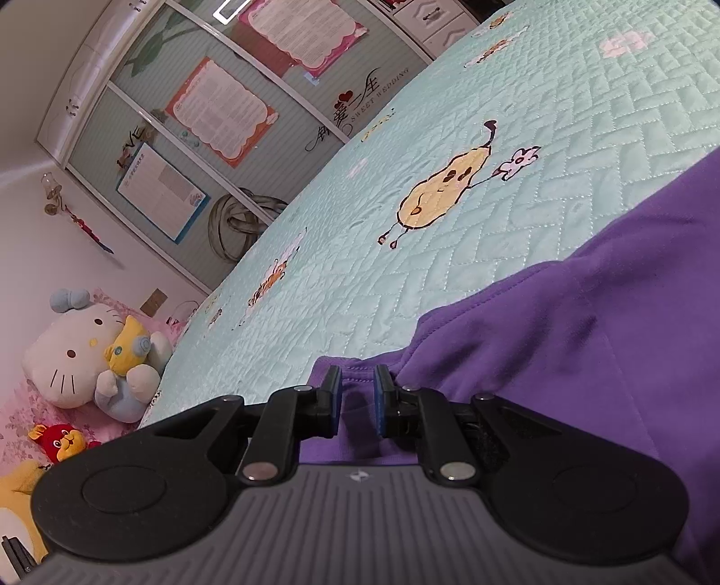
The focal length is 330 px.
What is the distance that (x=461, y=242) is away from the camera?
0.17m

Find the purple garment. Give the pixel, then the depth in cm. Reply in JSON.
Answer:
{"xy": [585, 360], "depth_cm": 8.2}

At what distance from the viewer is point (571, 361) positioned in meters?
0.09

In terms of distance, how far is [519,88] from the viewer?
0.776 ft

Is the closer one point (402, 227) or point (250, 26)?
point (402, 227)

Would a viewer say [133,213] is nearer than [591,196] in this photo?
No

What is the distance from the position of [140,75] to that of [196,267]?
55.21 inches

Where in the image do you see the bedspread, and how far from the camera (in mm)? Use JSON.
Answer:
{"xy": [405, 180], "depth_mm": 300}

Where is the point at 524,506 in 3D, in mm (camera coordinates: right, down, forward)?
(29, 38, 45)

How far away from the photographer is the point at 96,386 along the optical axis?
0.83 meters

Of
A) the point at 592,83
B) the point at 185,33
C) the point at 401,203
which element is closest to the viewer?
the point at 592,83

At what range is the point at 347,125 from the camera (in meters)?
1.74

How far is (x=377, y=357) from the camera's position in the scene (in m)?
0.15

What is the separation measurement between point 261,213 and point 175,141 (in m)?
0.74

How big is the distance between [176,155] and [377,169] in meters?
1.88

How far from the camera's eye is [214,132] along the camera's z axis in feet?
5.55

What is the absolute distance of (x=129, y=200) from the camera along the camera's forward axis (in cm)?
180.5

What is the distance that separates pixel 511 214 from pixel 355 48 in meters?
1.89

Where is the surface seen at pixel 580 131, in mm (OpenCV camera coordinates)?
(122, -89, 140)
